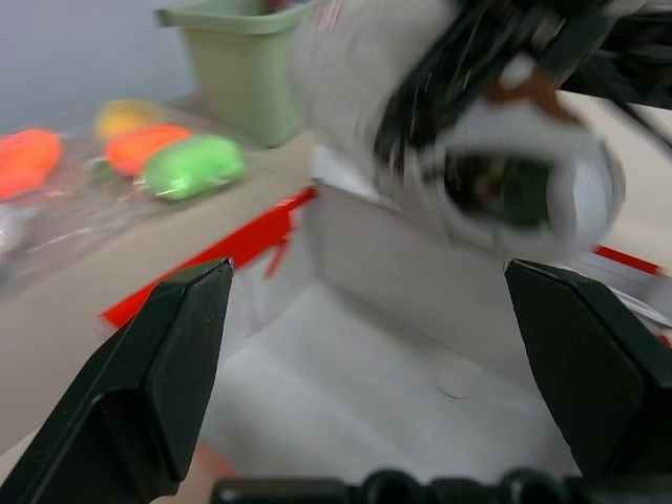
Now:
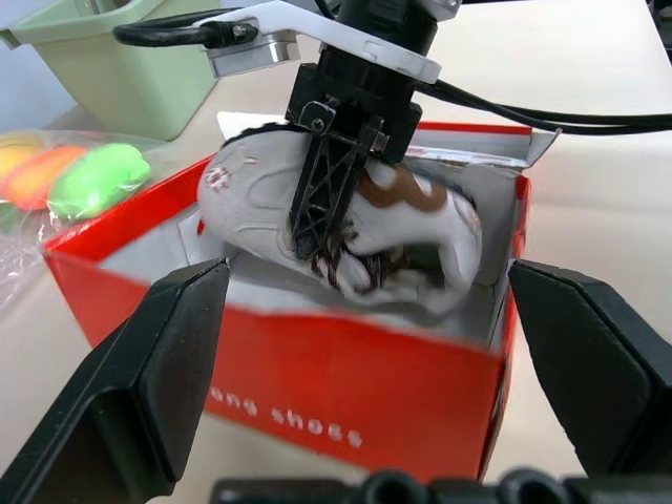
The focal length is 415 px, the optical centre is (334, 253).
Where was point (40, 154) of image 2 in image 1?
[149, 127]
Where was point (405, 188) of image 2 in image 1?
moved
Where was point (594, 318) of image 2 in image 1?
on the gripper
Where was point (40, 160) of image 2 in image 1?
[148, 131]
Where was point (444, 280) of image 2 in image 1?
moved
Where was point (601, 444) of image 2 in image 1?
on the gripper
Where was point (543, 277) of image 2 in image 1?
on the gripper
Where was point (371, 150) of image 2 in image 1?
moved
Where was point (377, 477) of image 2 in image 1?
on the gripper
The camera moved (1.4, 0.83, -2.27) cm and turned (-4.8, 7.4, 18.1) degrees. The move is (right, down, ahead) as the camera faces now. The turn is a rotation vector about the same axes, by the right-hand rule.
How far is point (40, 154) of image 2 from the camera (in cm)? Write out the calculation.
In image 1: (149, 127)
Lens distortion: small
Corrected for the turn = (149, 127) rotated by (4.8, -7.4, -18.1) degrees = (36, 157)
Shift in x = 36 − 40 = -4 px, too small to triangulate
Estimated depth ≈ 42.3 cm
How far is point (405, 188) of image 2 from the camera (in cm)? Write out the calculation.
In image 1: it moved, so can't triangulate
Estimated depth ≈ 19.0 cm
